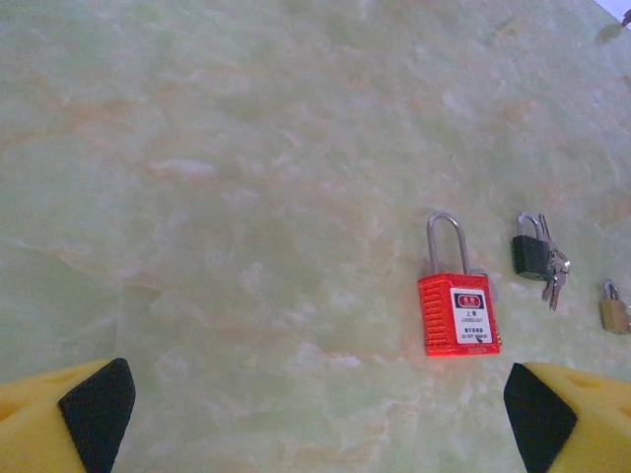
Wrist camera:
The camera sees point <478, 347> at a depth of 21.2 centimeters.
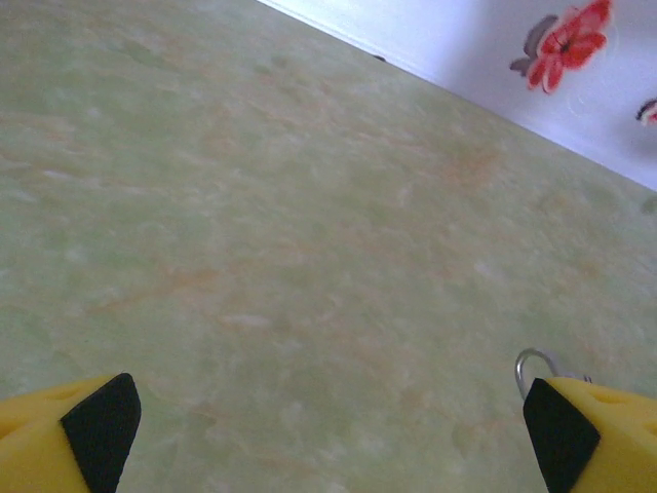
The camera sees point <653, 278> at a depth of 45.6 centimeters.
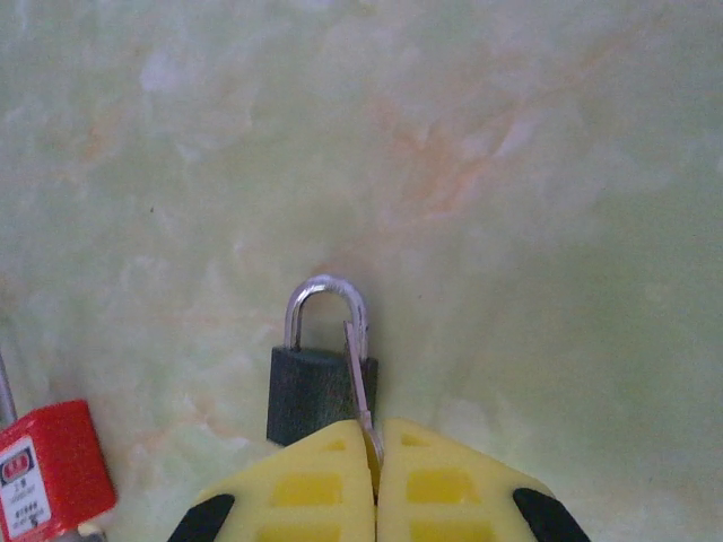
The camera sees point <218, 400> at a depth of 15.2 centimeters.
